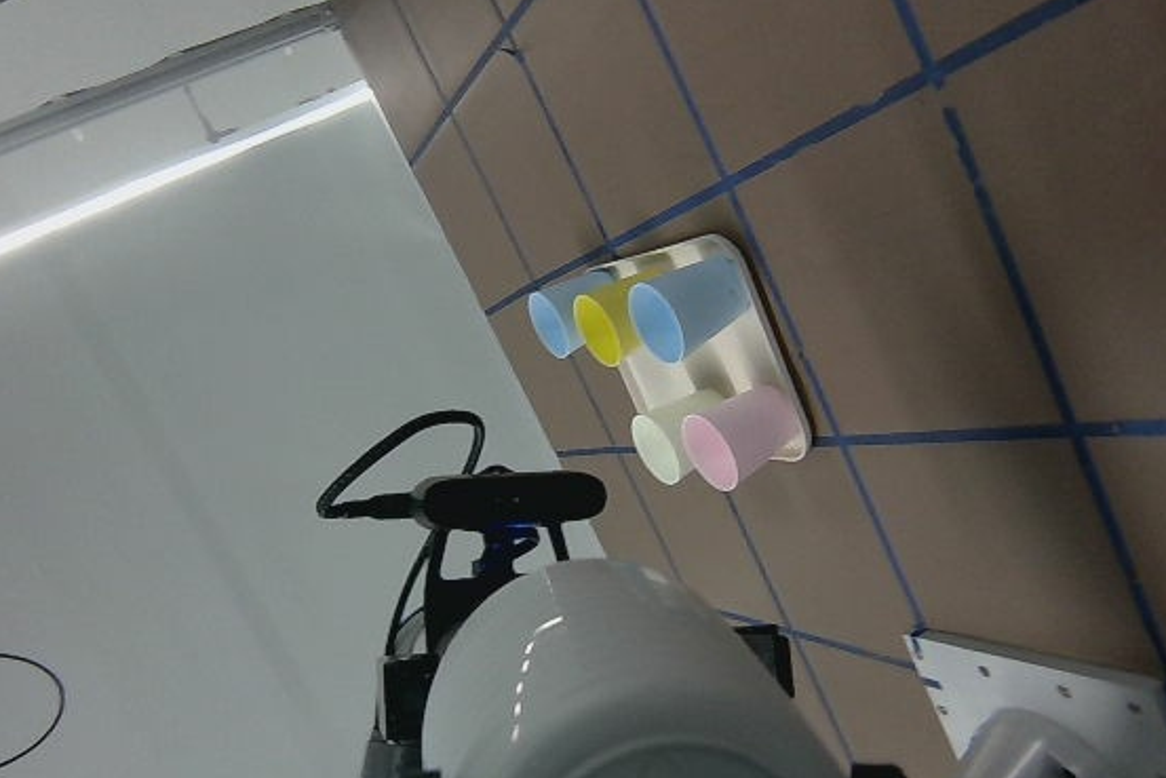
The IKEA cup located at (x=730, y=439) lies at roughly 83.6 cm from the camera.
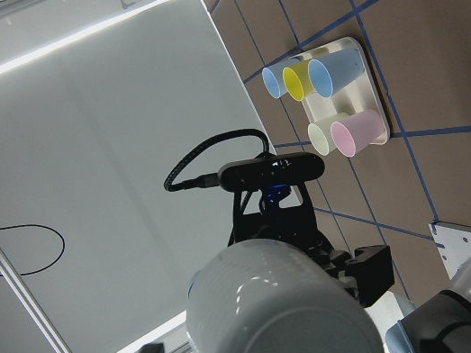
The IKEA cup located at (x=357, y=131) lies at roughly 78.6 cm from the camera.
